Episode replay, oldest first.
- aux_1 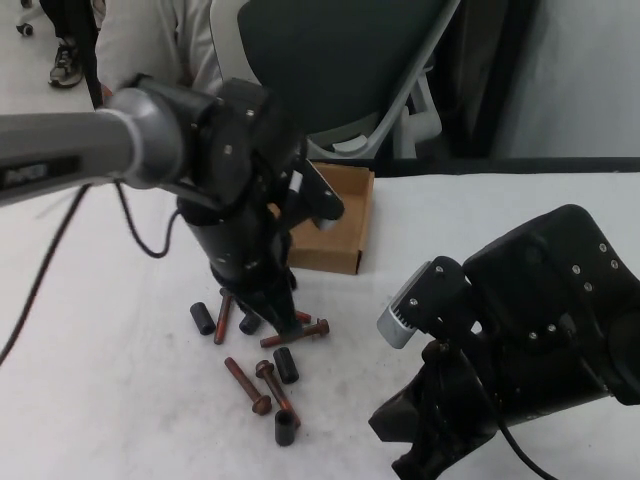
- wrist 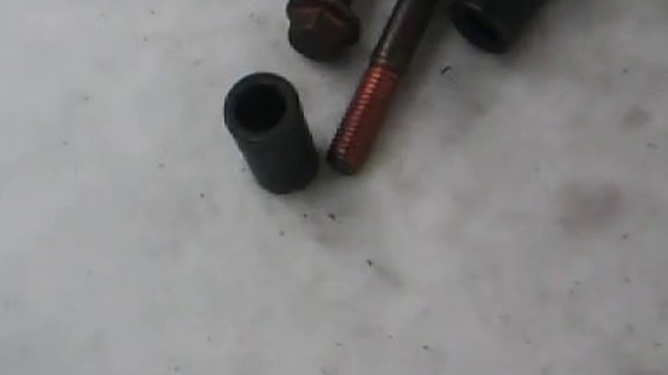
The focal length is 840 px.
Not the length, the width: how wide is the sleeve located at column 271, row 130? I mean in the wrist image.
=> 0.7 inches or so.
